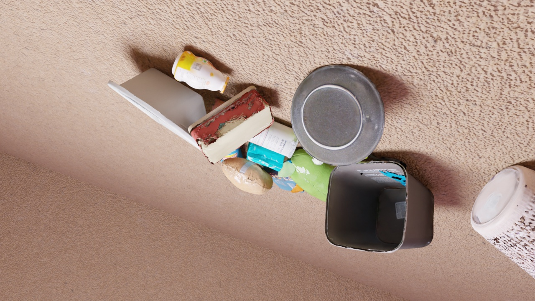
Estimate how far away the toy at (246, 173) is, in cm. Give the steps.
Opposite edges: (220, 164), (271, 187)
Actual span across the view ≈ 15.2 cm
Span in the image = sqrt((271 - 220)^2 + (187 - 164)^2) = 56 px
Focal length ≈ 380 px
Distance = focal length * actual span / span in the image = 380 * 15.2 / 56 = 103.1 cm
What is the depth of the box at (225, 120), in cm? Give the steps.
Opposite edges: (199, 147), (266, 101)
Actual span across the view ≈ 16.9 cm
Span in the image = sqrt((266 - 199)^2 + (147 - 101)^2) = 81 px
Distance = focal length * actual span / span in the image = 380 * 16.9 / 81 = 79.3 cm
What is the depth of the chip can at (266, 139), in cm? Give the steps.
Opposite edges: (211, 107), (297, 144)
Actual span across the view ≈ 22.0 cm
Span in the image = sqrt((297 - 211)^2 + (144 - 107)^2) = 94 px
Distance = focal length * actual span / span in the image = 380 * 22.0 / 94 = 88.9 cm
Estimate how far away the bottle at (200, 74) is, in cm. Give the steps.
Opposite edges: (174, 61), (226, 86)
Actual span across the view ≈ 11.5 cm
Span in the image = sqrt((226 - 174)^2 + (86 - 61)^2) = 58 px
Distance = focal length * actual span / span in the image = 380 * 11.5 / 58 = 75.3 cm
